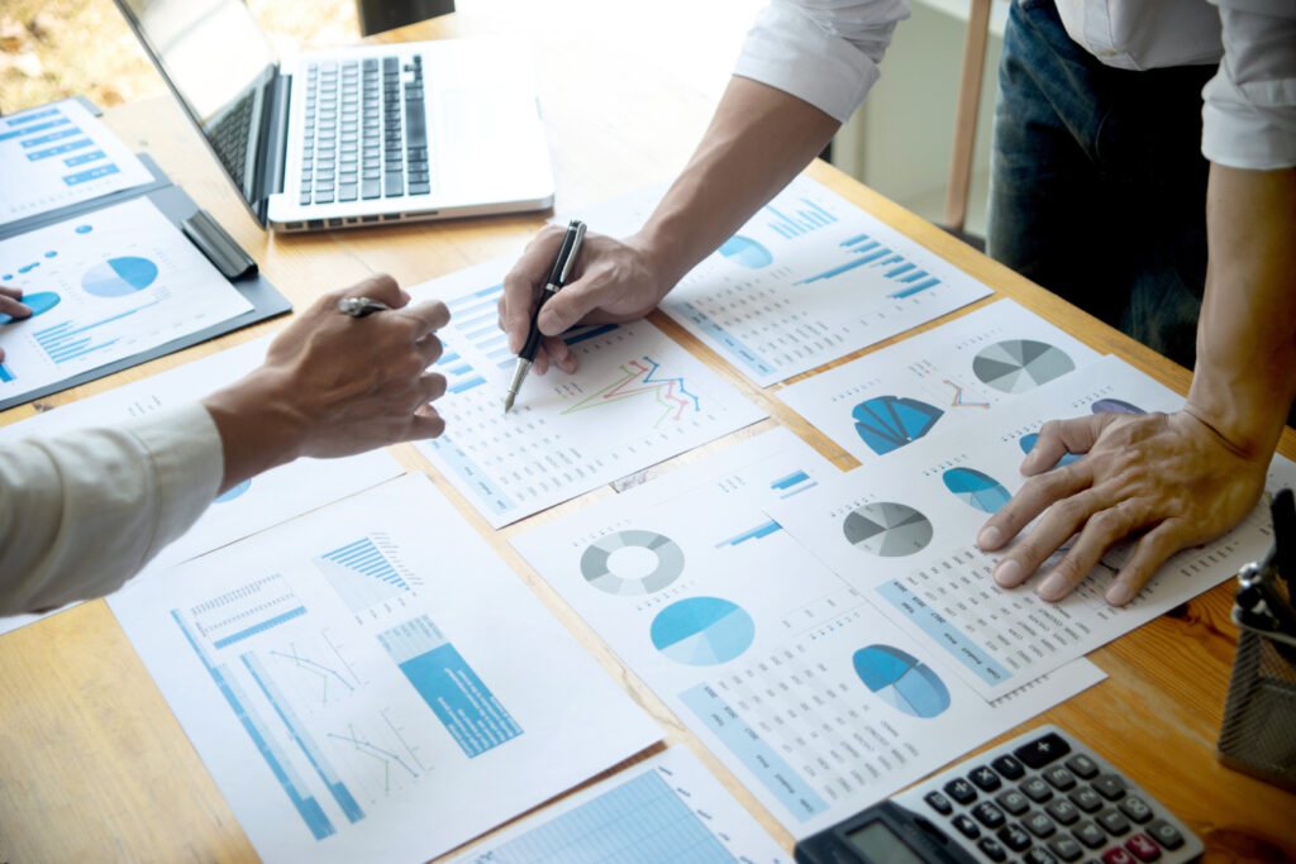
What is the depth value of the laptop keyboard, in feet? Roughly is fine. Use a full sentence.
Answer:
The camera is separated from the laptop keyboard by 5 ft.
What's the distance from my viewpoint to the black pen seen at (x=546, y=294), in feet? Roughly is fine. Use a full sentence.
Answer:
The camera sees the black pen seen at (x=546, y=294) at a depth of 4 ft.
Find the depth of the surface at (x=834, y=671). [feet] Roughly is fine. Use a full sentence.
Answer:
From the lens, the surface at (x=834, y=671) is about 3 ft away.
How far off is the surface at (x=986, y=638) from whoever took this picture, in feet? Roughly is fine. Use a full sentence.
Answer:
The surface at (x=986, y=638) sits 3 ft from the camera.
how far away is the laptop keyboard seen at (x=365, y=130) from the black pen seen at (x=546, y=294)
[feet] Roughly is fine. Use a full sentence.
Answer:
The real-world distance between the black pen seen at (x=546, y=294) and the laptop keyboard seen at (x=365, y=130) is approximately 1 ft.
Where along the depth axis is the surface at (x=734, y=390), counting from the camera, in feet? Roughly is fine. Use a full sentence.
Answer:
Measured from the camera, the surface at (x=734, y=390) is 4 ft away.
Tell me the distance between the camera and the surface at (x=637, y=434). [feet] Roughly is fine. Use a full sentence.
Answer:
The surface at (x=637, y=434) has a depth from the camera of 4 ft.
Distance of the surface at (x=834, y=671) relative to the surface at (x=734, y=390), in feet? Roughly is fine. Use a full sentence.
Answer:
The 3D distance between the surface at (x=734, y=390) and the surface at (x=834, y=671) comes to 1 ft.
